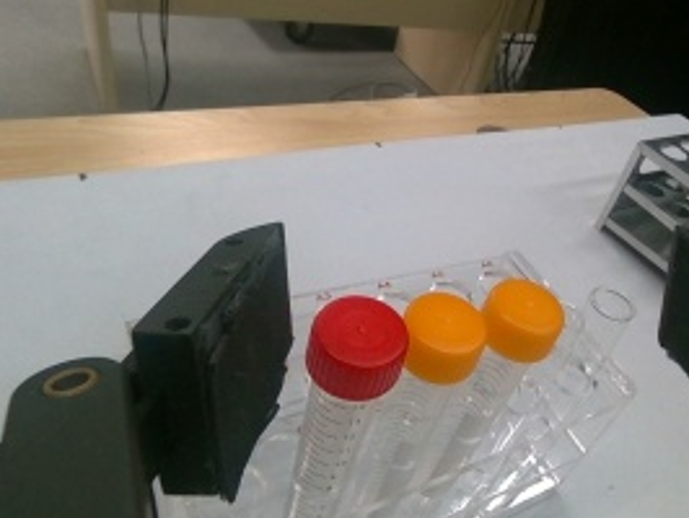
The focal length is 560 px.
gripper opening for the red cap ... 20 millimeters
